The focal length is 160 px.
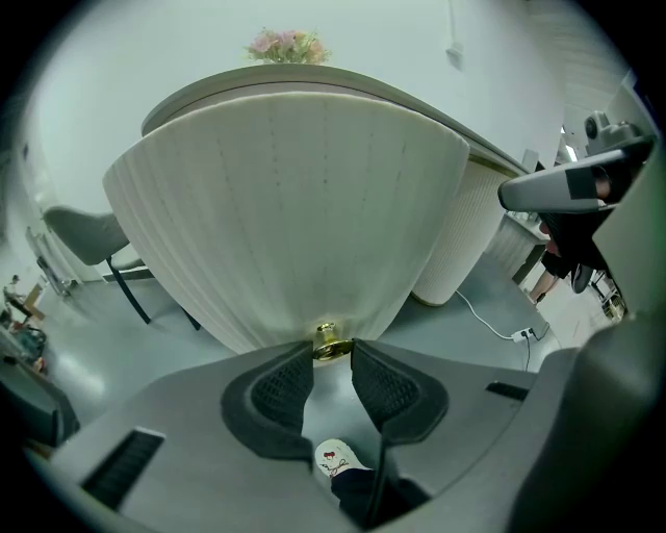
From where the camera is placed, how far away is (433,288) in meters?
0.711

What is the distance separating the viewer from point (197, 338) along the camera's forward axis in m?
0.614

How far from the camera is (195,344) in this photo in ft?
1.947

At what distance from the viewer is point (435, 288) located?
27.75 inches

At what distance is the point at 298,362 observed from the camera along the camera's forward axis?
0.078 m

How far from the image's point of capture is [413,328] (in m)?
0.694

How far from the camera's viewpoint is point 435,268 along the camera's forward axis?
0.660 meters

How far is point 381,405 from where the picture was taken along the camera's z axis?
65 mm

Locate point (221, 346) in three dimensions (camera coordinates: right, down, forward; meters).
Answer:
(-0.529, 0.389, 0.612)

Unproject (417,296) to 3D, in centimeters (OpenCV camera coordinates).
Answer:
(47.2, 17.2, 79.4)

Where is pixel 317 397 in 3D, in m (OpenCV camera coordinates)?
(-0.053, 0.499, 0.490)

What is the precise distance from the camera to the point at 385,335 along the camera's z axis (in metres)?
0.671
